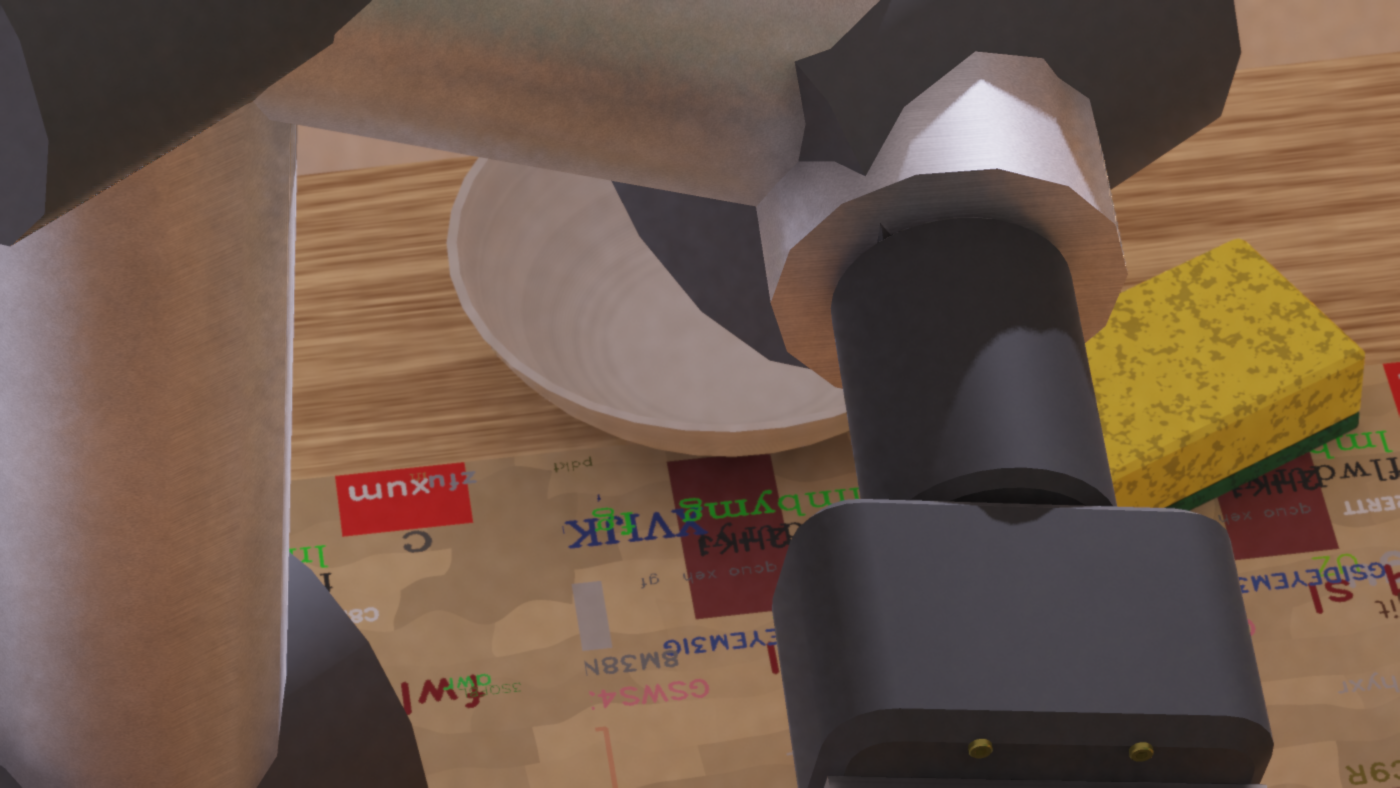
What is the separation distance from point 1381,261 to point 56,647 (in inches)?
23.15

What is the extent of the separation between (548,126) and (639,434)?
1.449 ft

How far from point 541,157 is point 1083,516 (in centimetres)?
14.3

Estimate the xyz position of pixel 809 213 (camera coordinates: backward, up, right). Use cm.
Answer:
(-121.0, 4.0, 2.4)

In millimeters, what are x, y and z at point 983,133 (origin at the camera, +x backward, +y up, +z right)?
(-1204, 57, 62)

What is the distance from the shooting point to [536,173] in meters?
1.706

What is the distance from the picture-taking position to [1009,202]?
47.51 inches

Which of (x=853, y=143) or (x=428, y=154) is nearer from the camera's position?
(x=853, y=143)

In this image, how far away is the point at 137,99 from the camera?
3.584 ft

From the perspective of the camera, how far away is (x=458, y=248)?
166.3 centimetres

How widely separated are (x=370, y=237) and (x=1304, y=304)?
0.972ft

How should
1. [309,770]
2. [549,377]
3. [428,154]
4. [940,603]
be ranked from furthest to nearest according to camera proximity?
1. [428,154]
2. [549,377]
3. [309,770]
4. [940,603]

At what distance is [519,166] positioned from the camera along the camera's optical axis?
1.702 meters

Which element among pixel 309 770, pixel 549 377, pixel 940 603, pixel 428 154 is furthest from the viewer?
pixel 428 154

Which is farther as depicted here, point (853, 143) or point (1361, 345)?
point (1361, 345)

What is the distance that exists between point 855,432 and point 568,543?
45.1 cm

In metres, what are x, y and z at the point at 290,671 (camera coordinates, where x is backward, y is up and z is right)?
(-1.345, -0.068, -0.100)

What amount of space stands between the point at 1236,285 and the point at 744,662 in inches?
7.73

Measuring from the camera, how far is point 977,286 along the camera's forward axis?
1.192 metres

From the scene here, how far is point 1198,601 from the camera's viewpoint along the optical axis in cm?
115.0

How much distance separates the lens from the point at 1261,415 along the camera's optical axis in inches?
64.28

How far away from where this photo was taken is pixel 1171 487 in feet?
5.343
